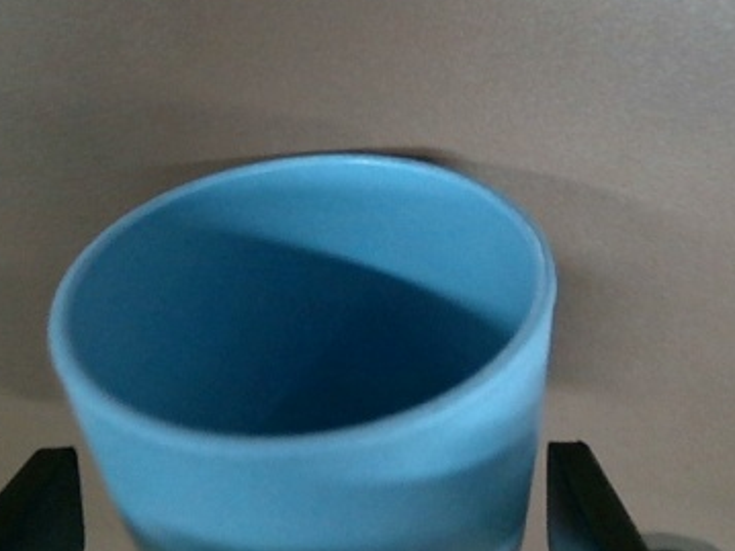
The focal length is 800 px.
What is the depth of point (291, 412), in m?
0.17
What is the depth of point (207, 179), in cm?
15.1
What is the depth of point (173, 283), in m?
0.15
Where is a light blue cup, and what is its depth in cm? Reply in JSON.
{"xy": [301, 345], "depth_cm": 16.8}
